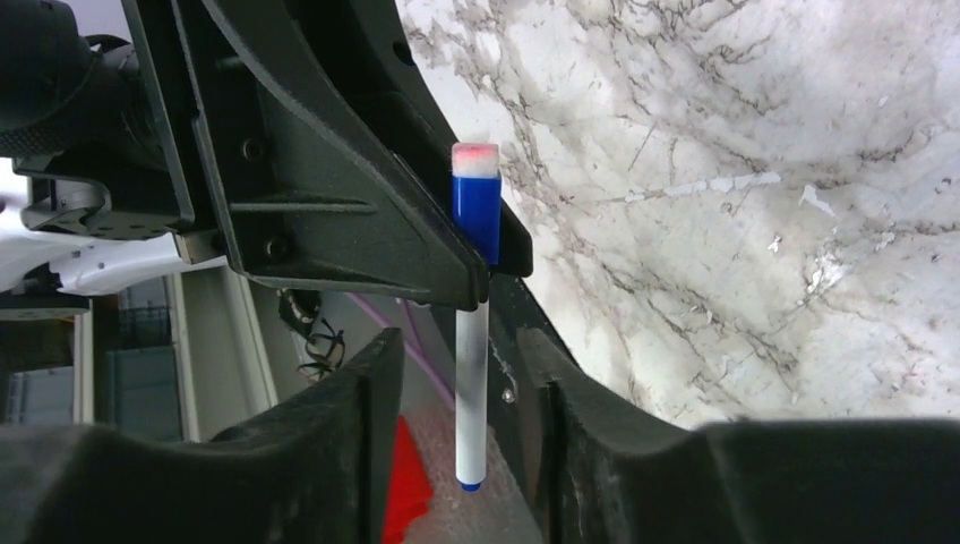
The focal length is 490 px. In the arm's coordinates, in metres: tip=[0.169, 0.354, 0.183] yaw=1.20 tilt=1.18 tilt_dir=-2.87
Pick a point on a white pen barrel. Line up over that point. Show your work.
White pen barrel: pixel (471, 320)
Spot straight below the gripper: (744, 303)
Error right in the image ≈ 0.011 m, after correcting for the viewing angle (in raw pixels, the point is left of the landing spot)
Error up in the image ≈ 0.007 m, after correcting for the viewing angle (in raw pixels, the point is below the landing spot)
Image right, in the arm's axes = (cos(yaw), sin(yaw)) = (cos(1.20), sin(1.20)) = (0.362, 0.932)
Image up, in the arm's axes = (-sin(yaw), cos(yaw)) = (-0.932, 0.362)
Move = error right × image right + error up × image up = 0.011 × (0.362, 0.932) + 0.007 × (-0.932, 0.362) = (-0.003, 0.013) m
Goal = tip + move = (0.169, 0.354) + (-0.003, 0.013) = (0.166, 0.367) m
Length of the move = √((-0.003)² + 0.013²) = 0.013 m
Lined up to begin with (within 0.02 m)? 0.013 < 0.02, so yes
